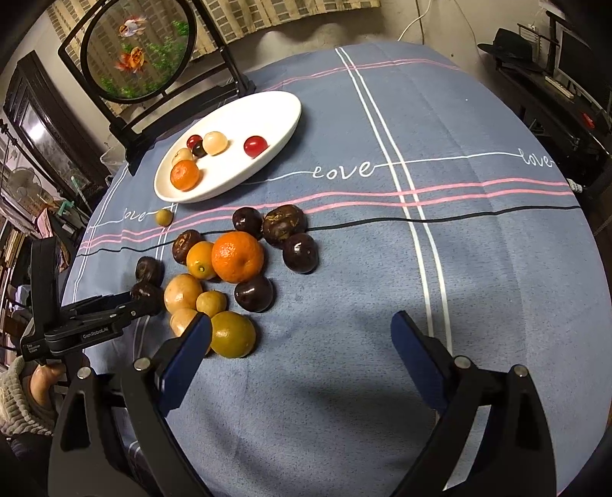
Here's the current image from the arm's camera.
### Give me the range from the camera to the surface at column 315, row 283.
19.2 cm.

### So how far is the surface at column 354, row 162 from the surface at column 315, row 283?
13.7 cm.

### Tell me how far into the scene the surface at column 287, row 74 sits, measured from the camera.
41.1 cm.

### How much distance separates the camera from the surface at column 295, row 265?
19.1 cm.

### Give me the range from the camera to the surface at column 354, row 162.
23.7 cm.

